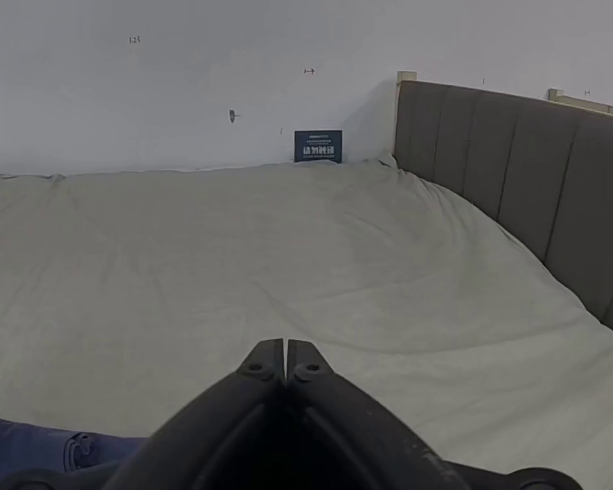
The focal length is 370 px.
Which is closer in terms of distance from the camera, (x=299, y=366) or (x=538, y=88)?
(x=299, y=366)

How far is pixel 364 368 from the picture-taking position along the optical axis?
440 mm

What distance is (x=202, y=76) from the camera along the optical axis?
112.6 cm

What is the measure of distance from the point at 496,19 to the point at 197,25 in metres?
1.196

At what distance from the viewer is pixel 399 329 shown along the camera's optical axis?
0.497 metres

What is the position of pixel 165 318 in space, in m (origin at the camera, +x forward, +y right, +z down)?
(0.511, -0.205, 0.113)

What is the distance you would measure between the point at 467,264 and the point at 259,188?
61.3 centimetres

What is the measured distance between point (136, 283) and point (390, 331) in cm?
41.1

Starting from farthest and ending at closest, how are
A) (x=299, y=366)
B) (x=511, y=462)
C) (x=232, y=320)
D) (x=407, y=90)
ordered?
1. (x=407, y=90)
2. (x=232, y=320)
3. (x=511, y=462)
4. (x=299, y=366)

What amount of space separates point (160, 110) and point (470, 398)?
1.218m

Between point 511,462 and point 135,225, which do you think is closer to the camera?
point 511,462

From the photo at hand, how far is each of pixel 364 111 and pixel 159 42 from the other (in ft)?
2.564

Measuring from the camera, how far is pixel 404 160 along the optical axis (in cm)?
116.3

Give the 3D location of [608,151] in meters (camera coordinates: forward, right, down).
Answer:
(0.418, 0.456, -0.118)

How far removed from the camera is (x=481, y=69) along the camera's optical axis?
1282mm

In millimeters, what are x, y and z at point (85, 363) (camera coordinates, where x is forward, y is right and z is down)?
(412, -283, 166)

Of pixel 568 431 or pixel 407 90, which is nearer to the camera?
pixel 568 431

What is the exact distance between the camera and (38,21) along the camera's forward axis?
89.8 cm

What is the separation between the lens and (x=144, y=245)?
694 millimetres

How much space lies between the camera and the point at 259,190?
1.008m

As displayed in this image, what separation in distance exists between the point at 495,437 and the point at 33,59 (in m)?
1.588

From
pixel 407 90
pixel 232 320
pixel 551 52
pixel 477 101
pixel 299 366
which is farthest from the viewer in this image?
pixel 551 52

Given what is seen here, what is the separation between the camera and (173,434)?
6.7 centimetres
